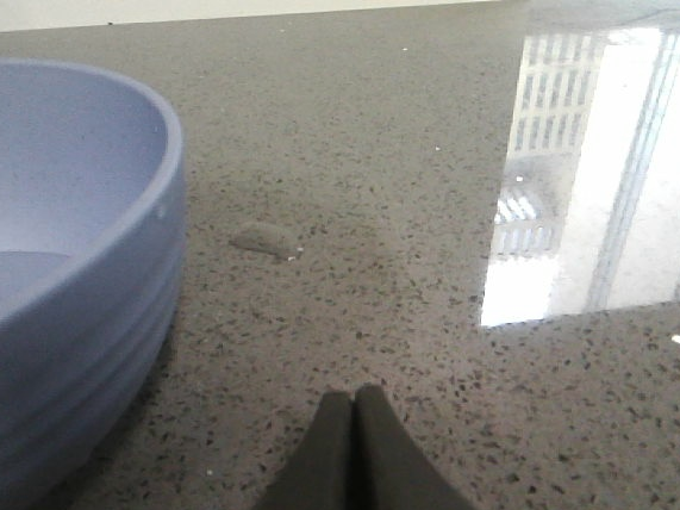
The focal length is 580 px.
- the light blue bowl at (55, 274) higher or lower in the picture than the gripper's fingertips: higher
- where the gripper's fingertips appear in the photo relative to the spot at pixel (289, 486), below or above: above
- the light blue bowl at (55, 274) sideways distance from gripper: 2.1 inches left
